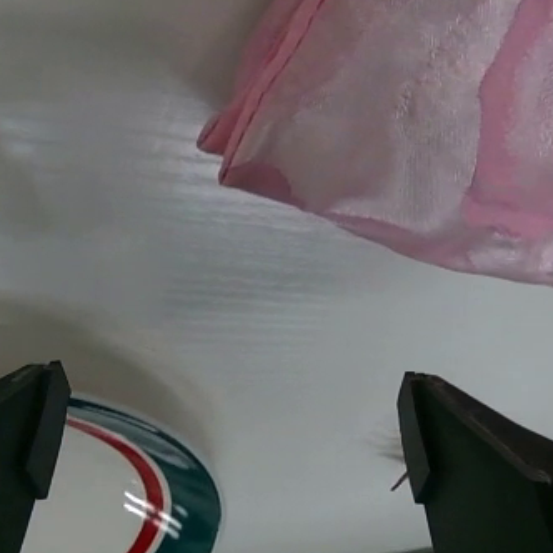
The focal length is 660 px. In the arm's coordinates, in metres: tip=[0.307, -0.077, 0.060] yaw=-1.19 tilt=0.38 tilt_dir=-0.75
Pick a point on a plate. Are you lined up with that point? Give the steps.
Plate: at (124, 533)
Where the gripper would land: (176, 264)
Error right in the image ≈ -0.031 m
Error up in the image ≈ -0.124 m
Image right, in the arm's axes = (cos(yaw), sin(yaw)) = (cos(-1.19), sin(-1.19)) = (0.372, -0.928)
Image up, in the arm's axes = (-sin(yaw), cos(yaw)) = (0.928, 0.372)
Move = error right × image right + error up × image up = -0.031 × (0.372, -0.928) + (-0.124) × (0.928, 0.372) = (-0.127, -0.017) m
Target = tip + move = (0.307, -0.077) + (-0.127, -0.017) = (0.180, -0.094) m
Distance to move = √((-0.127)² + (-0.017)²) = 0.128 m
Lined up (within 0.02 m)? 0.128 ≥ 0.02, so no
